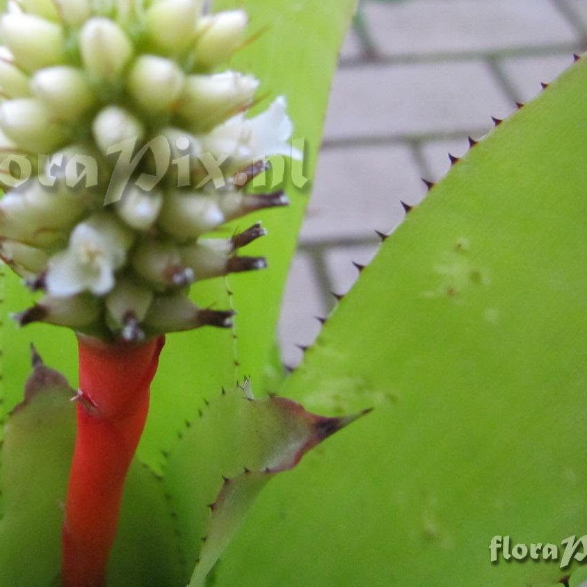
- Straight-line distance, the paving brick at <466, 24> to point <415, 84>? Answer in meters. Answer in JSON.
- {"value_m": 0.122}
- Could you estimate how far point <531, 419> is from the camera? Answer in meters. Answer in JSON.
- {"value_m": 0.355}
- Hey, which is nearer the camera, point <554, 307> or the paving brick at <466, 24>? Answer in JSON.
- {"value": "point <554, 307>"}
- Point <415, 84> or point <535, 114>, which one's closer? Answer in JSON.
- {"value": "point <535, 114>"}
